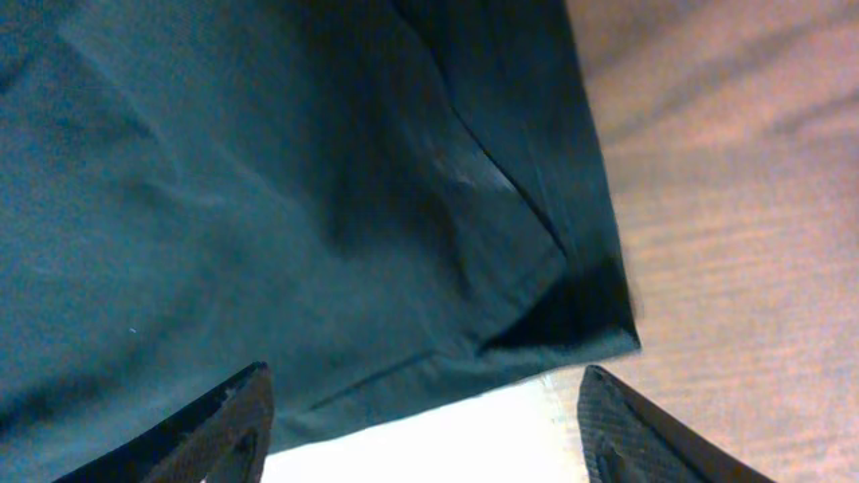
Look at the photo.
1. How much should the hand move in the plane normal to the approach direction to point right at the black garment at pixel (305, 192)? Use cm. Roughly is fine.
left 4, up 3
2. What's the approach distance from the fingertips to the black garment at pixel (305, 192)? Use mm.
58
